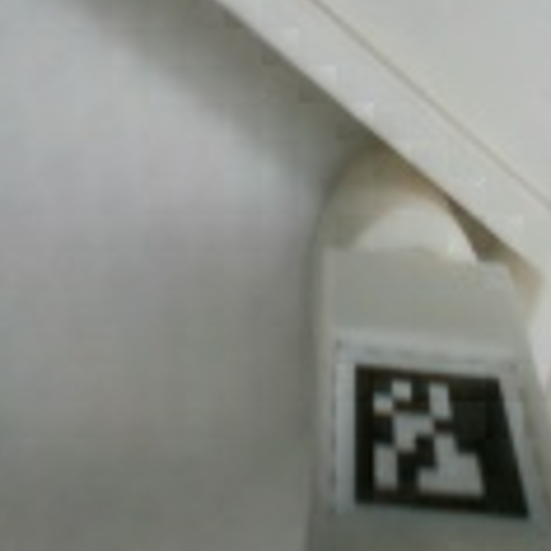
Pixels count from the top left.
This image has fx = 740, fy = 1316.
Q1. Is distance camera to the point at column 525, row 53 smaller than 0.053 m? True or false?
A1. false

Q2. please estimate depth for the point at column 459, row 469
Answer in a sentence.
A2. The depth at the point at column 459, row 469 is 0.085 m.

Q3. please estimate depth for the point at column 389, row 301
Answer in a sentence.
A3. The distance between the lens and the point at column 389, row 301 is 0.111 m.

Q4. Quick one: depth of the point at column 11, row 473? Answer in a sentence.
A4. The distance between the camera and the point at column 11, row 473 comes out to 0.164 m.

